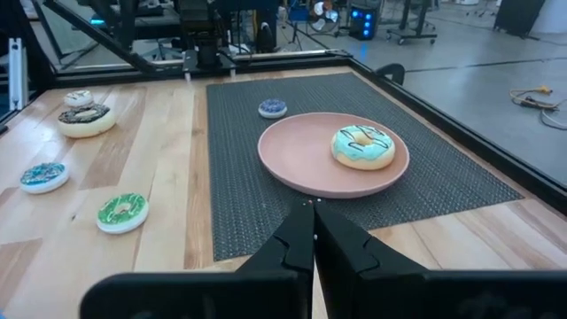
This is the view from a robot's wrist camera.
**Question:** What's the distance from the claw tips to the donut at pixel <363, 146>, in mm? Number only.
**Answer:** 271

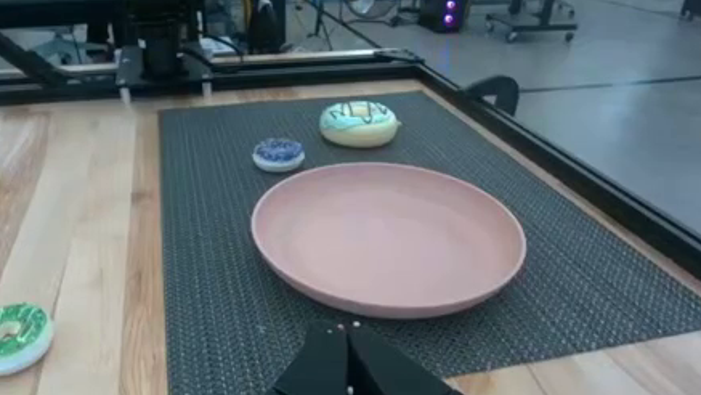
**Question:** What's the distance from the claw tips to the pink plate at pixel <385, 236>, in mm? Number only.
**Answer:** 303

